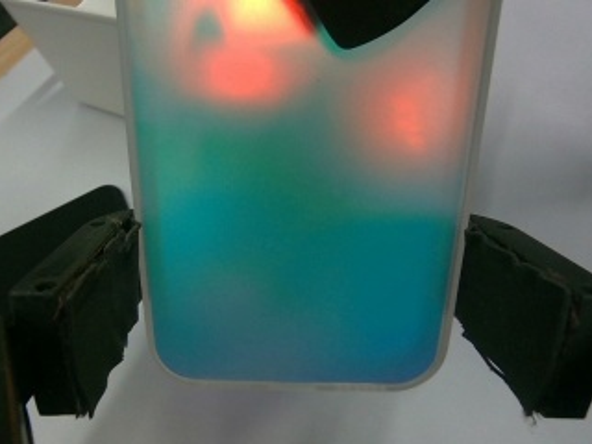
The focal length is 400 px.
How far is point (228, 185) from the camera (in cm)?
8.2
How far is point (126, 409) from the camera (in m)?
0.194
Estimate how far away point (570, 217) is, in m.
0.211
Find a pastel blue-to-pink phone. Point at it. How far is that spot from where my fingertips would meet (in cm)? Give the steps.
Where the fingertips would meet: at (291, 249), depth ≈ 11.4 cm
Pastel blue-to-pink phone: at (304, 126), depth ≈ 7.8 cm
Ahead = object depth - fingertip depth = 7.8 - 11.4 = -3.6 cm
Right of the fingertips ≈ 0.0 cm
Down from the fingertips ≈ -2.6 cm
Straight-line distance = sqrt(ahead^2 + right^2 + down^2) = sqrt((-3.6)^2 + 0.0^2 + (-2.6)^2) = 4.4 cm
